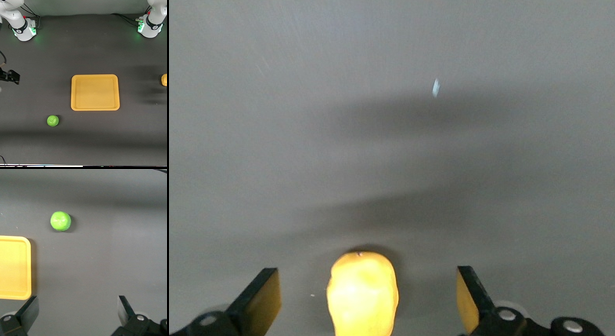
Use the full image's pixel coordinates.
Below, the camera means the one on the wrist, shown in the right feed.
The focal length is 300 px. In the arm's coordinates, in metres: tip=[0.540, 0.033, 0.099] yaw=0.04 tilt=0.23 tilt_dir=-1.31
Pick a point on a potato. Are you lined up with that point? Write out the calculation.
Potato: at (362, 302)
Going straight down, the gripper lands at: (369, 205)
Error right in the image ≈ -0.008 m
Error up in the image ≈ -0.061 m
Image right, in the arm's axes = (cos(yaw), sin(yaw)) = (cos(0.04), sin(0.04)) = (0.999, 0.040)
Image up, in the arm's axes = (-sin(yaw), cos(yaw)) = (-0.040, 0.999)
Move = error right × image right + error up × image up = -0.008 × (0.999, 0.040) + (-0.061) × (-0.040, 0.999) = (-0.006, -0.061) m
New position = tip + move = (0.540, 0.033) + (-0.006, -0.061) = (0.534, -0.028) m
Distance to move = √((-0.006)² + (-0.061)²) = 0.061 m
Lined up (within 0.02 m)? 0.061 ≥ 0.02, so no
